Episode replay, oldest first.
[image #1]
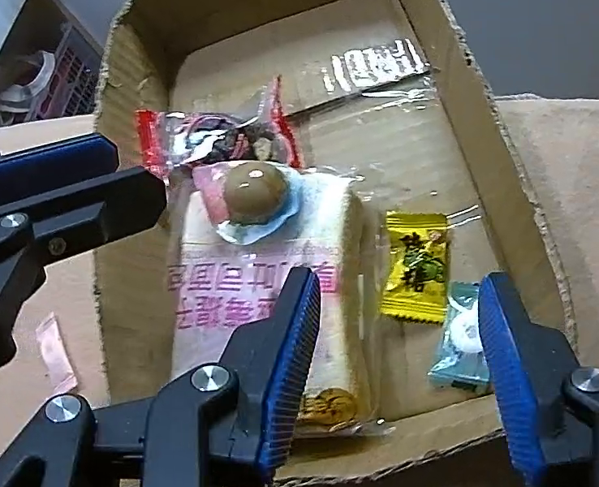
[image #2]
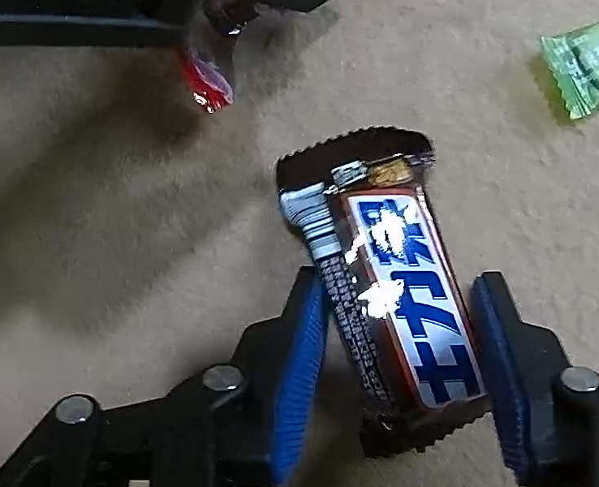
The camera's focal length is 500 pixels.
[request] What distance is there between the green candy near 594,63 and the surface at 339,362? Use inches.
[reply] 4.2 inches
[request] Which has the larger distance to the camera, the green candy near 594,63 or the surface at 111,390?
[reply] the surface at 111,390
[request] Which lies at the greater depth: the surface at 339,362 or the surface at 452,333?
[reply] the surface at 339,362
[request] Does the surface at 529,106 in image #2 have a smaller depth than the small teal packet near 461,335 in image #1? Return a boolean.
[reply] true
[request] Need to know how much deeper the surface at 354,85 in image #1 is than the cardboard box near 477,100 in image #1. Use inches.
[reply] 2.9 inches
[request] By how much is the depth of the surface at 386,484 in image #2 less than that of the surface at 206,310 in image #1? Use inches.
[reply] 3.1 inches
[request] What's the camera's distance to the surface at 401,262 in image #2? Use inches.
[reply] 4.4 inches
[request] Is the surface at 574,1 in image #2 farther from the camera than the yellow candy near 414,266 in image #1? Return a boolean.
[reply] false
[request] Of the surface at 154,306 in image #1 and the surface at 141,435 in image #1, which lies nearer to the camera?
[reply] the surface at 141,435 in image #1
